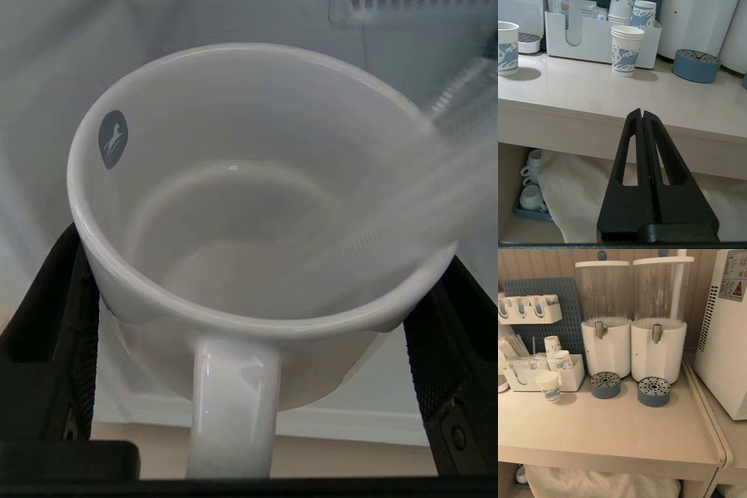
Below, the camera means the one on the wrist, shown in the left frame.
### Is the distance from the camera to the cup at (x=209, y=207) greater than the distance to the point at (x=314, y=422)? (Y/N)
N.

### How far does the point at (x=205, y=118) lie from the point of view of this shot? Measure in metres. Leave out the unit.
0.12

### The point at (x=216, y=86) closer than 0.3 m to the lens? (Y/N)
Y.

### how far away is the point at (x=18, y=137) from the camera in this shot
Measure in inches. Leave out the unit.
5

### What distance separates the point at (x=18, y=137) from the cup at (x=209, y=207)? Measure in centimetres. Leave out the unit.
6

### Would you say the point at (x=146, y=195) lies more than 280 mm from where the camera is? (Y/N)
N.

